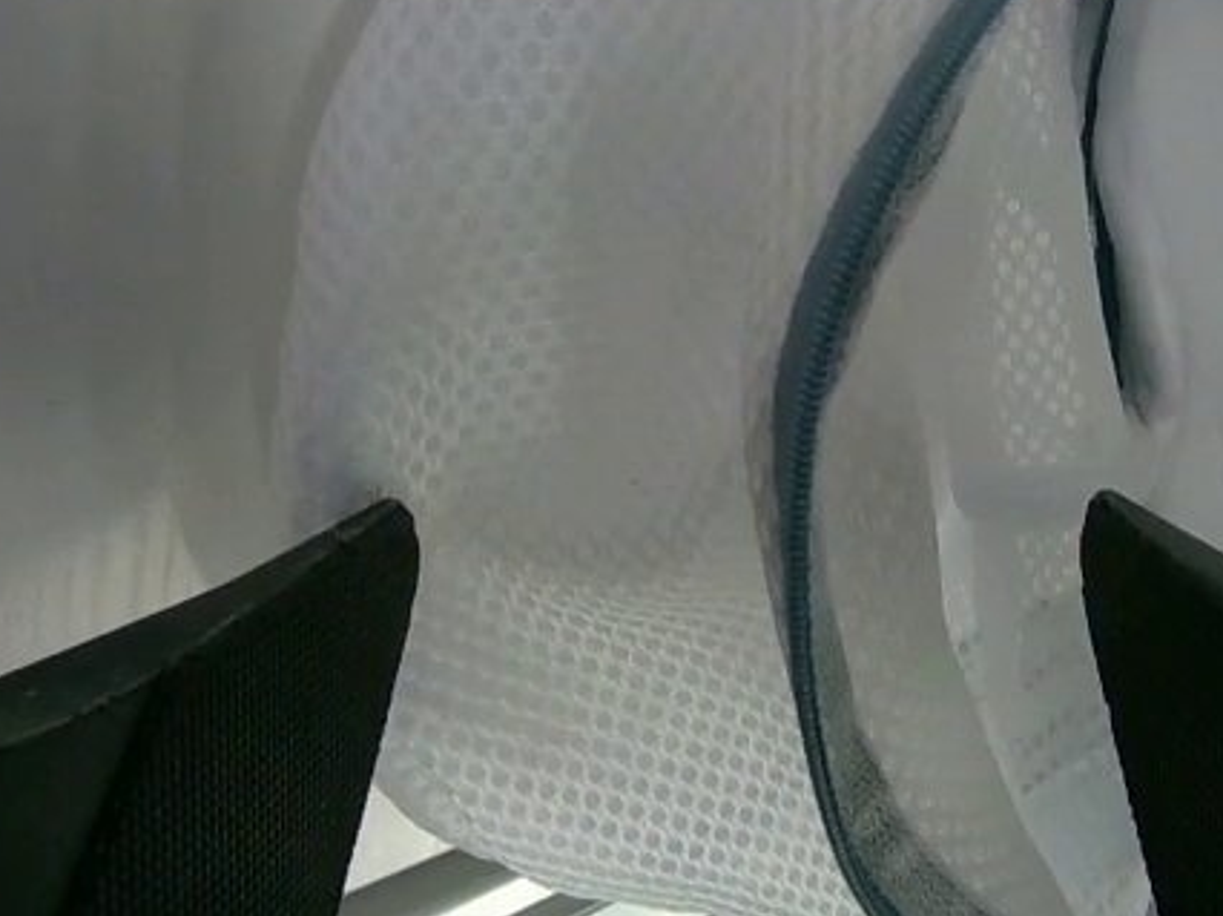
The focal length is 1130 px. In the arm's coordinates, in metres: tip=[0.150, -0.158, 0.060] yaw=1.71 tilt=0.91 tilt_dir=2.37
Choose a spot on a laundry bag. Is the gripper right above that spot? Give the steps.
Laundry bag: at (592, 256)
Where the gripper would land: (509, 406)
Error right in the picture ≈ -0.006 m (measured parallel to the ground, though from here the point appears right of the landing spot)
Error up in the picture ≈ 0.033 m
Picture right, in the arm's axes = (cos(yaw), sin(yaw)) = (cos(1.71), sin(1.71)) = (-0.139, 0.990)
Picture up, in the arm's axes = (-sin(yaw), cos(yaw)) = (-0.990, -0.139)
Move = error right * picture right + error up * picture up = -0.006 * (-0.139, 0.990) + 0.033 * (-0.990, -0.139) = (-0.032, -0.011) m
New position = tip + move = (0.150, -0.158) + (-0.032, -0.011) = (0.118, -0.169) m
Length of the move = sqrt((-0.032)^2 + (-0.011)^2) = 0.034 m
Lined up (within 0.02 m)? 0.034 >= 0.02, so no
